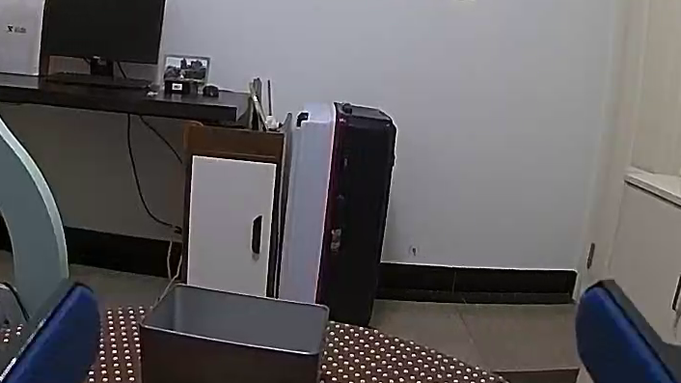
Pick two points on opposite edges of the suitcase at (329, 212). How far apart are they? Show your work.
True span ≈ 33.1 cm
Endpoints: (282, 210), (385, 215)
Span in pixels = √((385 − 282)² + (215 − 210)²) = 103 px
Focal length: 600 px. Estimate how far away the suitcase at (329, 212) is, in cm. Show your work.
Depth = focal length × true span ÷ span in pixels = 600 × 33.1 ÷ 103 = 192.8 cm
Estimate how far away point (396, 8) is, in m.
2.387
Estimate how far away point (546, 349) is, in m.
1.980
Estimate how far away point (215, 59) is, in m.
2.361
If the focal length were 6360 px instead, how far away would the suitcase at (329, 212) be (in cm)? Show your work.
Depth = focal length × true span ÷ span in pixels = 6360 × 33.1 ÷ 103 = 2043.8 cm
